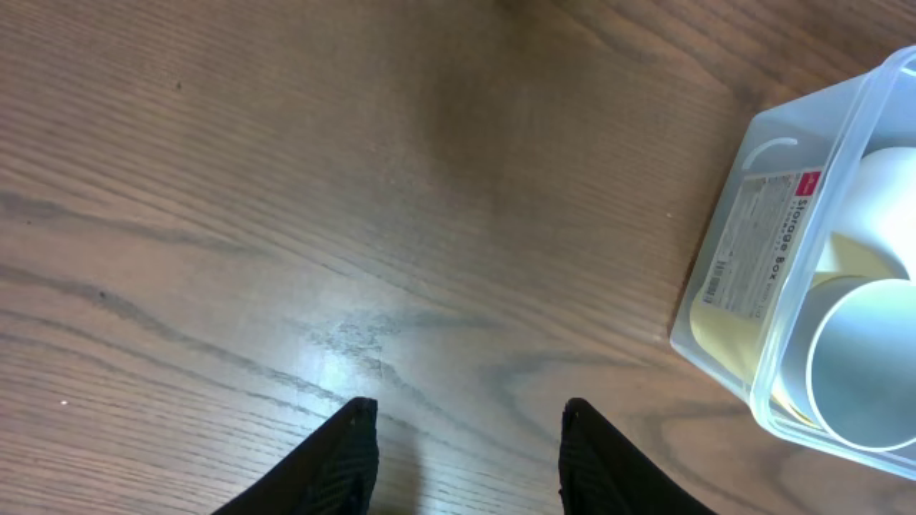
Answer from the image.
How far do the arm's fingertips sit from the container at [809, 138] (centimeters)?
22.5 cm.

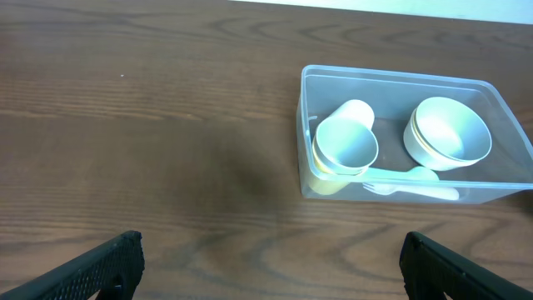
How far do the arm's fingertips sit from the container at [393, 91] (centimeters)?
41.6 cm.

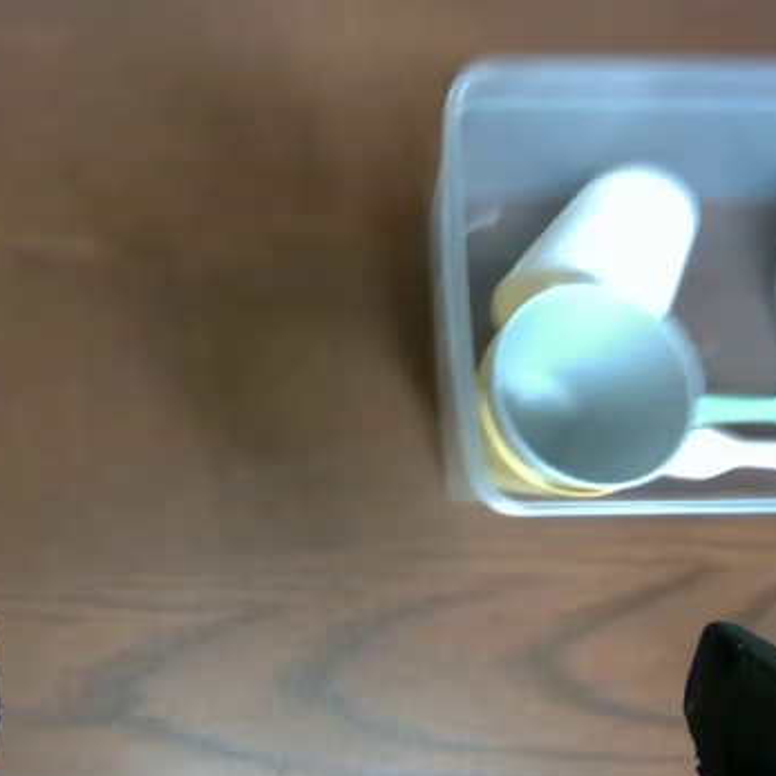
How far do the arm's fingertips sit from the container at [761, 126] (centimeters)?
35.0 cm.

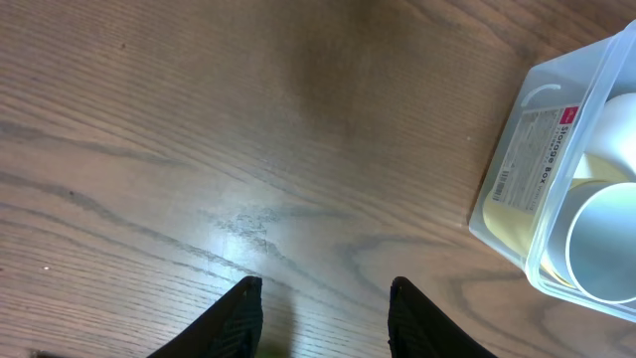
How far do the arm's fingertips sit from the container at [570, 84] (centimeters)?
22.8 cm.

